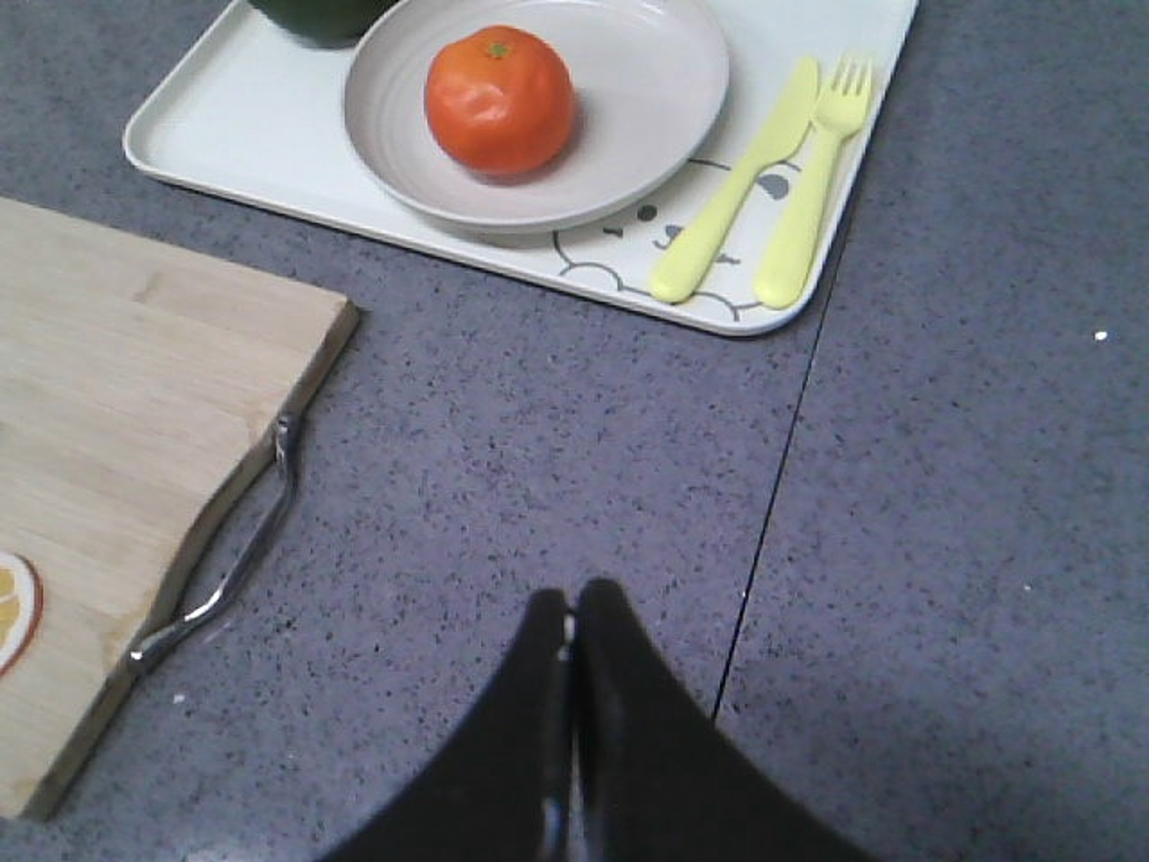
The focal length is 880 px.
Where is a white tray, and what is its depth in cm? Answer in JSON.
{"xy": [236, 128], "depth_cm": 49.6}
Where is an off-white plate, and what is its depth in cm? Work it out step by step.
Pixel: (656, 70)
Opposite edges: (345, 116), (717, 116)
Size in the image = 717 − 345 = 372 px
True size ≈ 19.0 cm
Distance = focal length × true size / size in the image = 880 × 19.0 / 372 = 44.9 cm
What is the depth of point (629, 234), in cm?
42.9
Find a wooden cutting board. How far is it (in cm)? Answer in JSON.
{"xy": [108, 415], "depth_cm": 38.9}
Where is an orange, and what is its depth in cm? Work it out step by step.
Pixel: (499, 101)
Opposite edges: (429, 127), (570, 80)
Size in the image = √((570 − 429)² + (127 − 80)²) = 149 px
True size ≈ 7.1 cm
Distance = focal length × true size / size in the image = 880 × 7.1 / 149 = 41.9 cm
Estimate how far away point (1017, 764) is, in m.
0.300
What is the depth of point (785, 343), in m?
0.393
